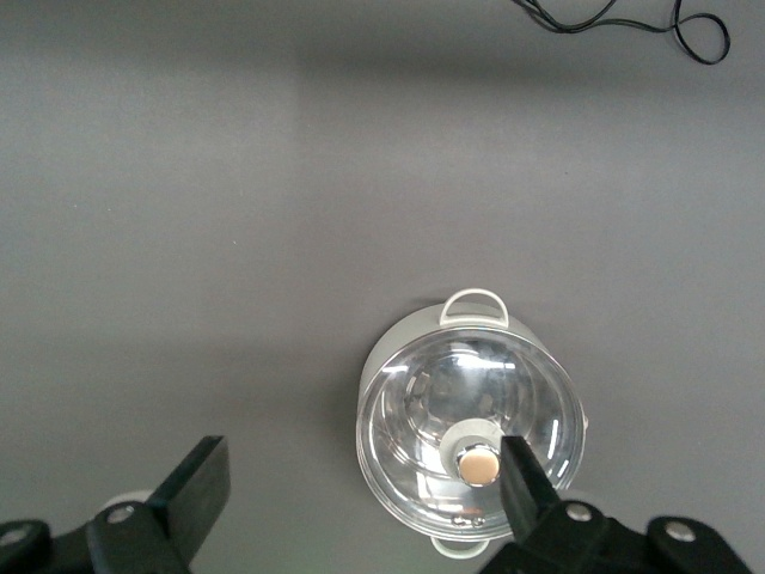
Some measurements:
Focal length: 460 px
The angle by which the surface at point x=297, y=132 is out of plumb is 90°.
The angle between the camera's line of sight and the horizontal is 82°.
